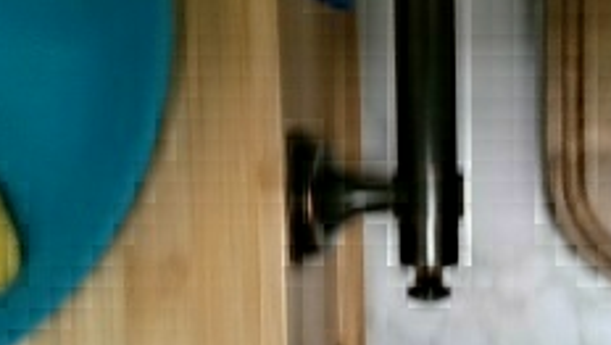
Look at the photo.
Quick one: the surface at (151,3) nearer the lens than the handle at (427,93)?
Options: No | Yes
Yes
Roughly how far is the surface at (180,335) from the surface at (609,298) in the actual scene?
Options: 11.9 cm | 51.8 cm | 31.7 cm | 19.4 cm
19.4 cm
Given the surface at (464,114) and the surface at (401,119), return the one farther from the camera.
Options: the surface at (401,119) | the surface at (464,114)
the surface at (464,114)
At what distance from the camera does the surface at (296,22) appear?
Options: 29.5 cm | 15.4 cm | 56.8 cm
29.5 cm
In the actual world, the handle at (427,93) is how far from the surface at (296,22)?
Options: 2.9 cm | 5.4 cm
5.4 cm
